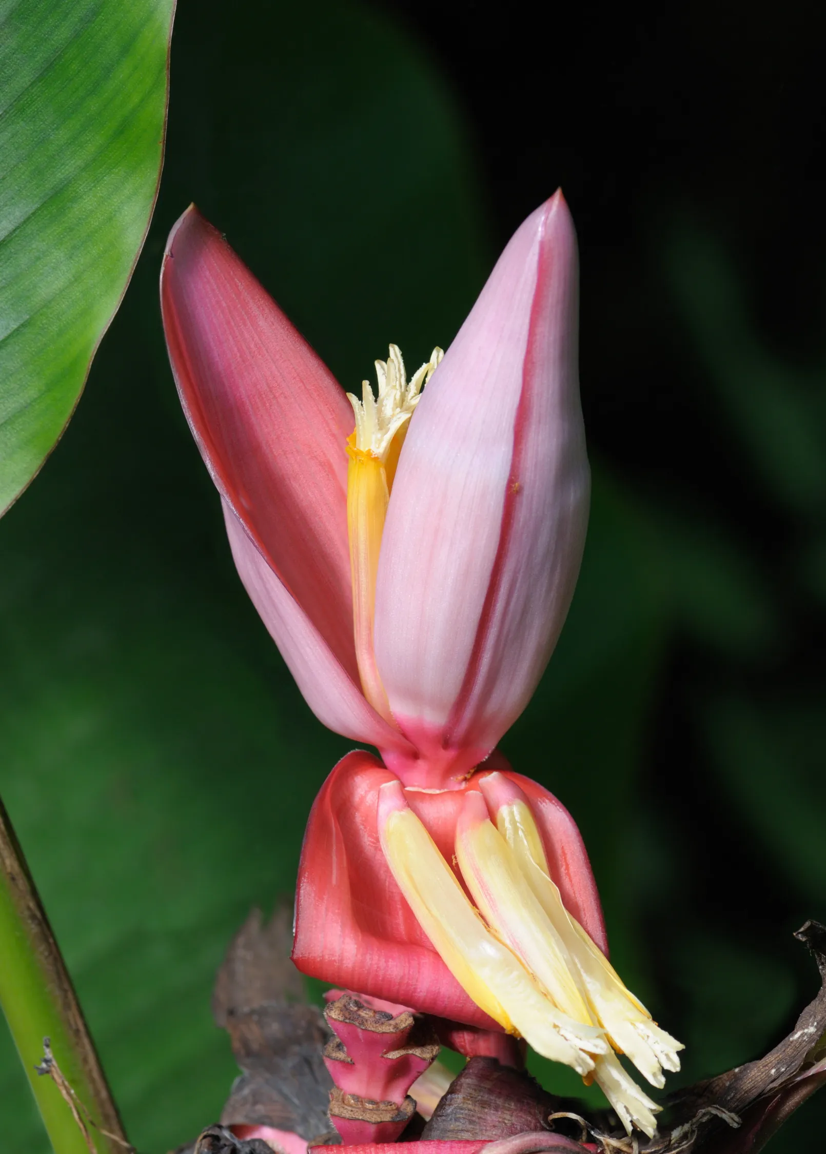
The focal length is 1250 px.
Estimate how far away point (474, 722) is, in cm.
24.1
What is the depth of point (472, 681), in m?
0.236
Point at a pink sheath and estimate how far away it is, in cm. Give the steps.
Location: (378, 911)
Endpoints: (295, 906), (588, 864)
Size in the image = √((588 − 295)² + (906 − 864)²) = 296 px
Physical size ≈ 5.3 cm
Distance from the camera = focal length × physical size / size in the image = 1250 × 5.3 / 296 = 22.4 cm
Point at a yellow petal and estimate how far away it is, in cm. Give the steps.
Location: (473, 939)
Endpoints: (378, 801), (582, 1073)
Size in the image = √((582 − 378)² + (1073 − 801)²) = 340 px
Physical size ≈ 5.8 cm
Distance from the camera = focal length × physical size / size in the image = 1250 × 5.8 / 340 = 21.3 cm
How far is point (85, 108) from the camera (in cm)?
23.1
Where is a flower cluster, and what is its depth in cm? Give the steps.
Location: (425, 643)
Endpoints: (196, 214), (625, 1120)
Size in the image = √((625 − 196)² + (1120 − 214)²) = 1002 px
Physical size ≈ 18.4 cm
Distance from the camera = focal length × physical size / size in the image = 1250 × 18.4 / 1002 = 23.0 cm
